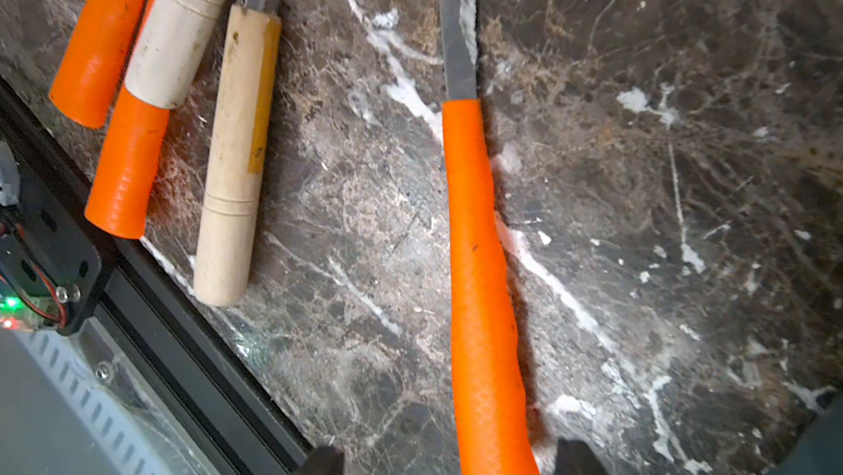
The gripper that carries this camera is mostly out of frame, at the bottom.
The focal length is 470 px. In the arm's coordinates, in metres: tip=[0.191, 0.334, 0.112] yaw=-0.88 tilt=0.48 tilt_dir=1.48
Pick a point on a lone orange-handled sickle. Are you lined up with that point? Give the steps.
Lone orange-handled sickle: at (480, 293)
Spot straight below the gripper: (540, 300)
Error right in the picture ≈ -0.020 m
Error up in the picture ≈ 0.006 m
Picture right, in the arm's axes = (cos(yaw), sin(yaw)) = (cos(-0.88), sin(-0.88)) = (0.637, -0.771)
Picture up, in the arm's axes = (-sin(yaw), cos(yaw)) = (0.771, 0.637)
Move = error right · picture right + error up · picture up = -0.020 · (0.637, -0.771) + 0.006 · (0.771, 0.637) = (-0.008, 0.019) m
Goal = tip + move = (0.191, 0.334) + (-0.008, 0.019) = (0.183, 0.353) m
Distance to move = √((-0.008)² + 0.019²) = 0.021 m
Lined up (within 0.02 m)? 0.021 ≥ 0.02, so no
